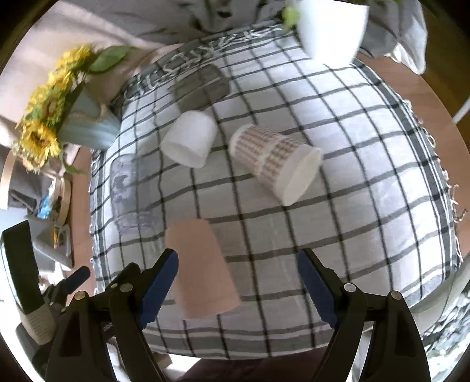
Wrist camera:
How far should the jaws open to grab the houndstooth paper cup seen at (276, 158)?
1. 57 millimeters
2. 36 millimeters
1. 57 millimeters
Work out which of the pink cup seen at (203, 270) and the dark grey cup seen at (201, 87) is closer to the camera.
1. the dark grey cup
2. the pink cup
2. the pink cup
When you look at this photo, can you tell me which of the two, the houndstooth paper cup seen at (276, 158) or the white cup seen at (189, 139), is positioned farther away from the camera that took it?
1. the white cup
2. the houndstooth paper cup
1. the white cup
